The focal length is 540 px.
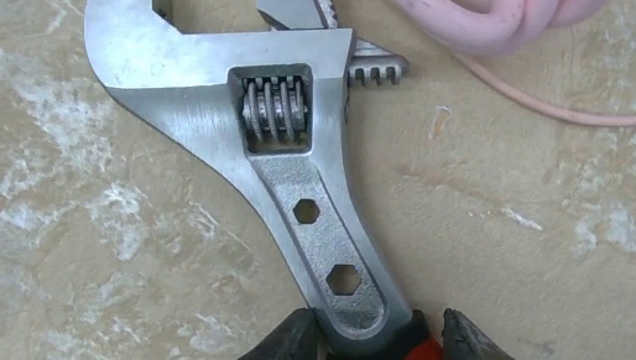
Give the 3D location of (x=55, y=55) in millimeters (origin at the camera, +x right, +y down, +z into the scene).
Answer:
(-72, -34, 162)

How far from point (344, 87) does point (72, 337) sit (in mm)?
106

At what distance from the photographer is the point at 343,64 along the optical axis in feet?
0.439

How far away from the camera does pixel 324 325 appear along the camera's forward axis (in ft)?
0.443

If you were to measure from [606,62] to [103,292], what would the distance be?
0.517 ft

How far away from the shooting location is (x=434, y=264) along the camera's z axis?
0.150 m

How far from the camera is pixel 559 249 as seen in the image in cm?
14.6

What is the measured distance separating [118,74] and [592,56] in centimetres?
12.5

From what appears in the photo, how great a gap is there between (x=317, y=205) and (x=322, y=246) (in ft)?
0.034

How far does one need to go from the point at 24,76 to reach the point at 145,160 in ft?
0.132

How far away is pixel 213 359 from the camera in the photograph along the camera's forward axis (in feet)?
0.514

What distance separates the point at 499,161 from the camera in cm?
14.8

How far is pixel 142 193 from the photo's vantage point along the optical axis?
159mm

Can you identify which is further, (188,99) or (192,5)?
(192,5)

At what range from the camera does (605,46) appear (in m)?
0.145

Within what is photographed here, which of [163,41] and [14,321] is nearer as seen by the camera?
[163,41]

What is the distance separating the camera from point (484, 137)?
0.488 ft

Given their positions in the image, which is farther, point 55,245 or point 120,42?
point 55,245

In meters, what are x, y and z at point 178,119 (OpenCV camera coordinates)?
(-0.034, -0.015, 0.140)

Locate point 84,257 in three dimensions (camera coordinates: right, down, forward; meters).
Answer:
(-0.066, 0.023, 0.161)

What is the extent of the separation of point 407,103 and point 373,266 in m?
0.048
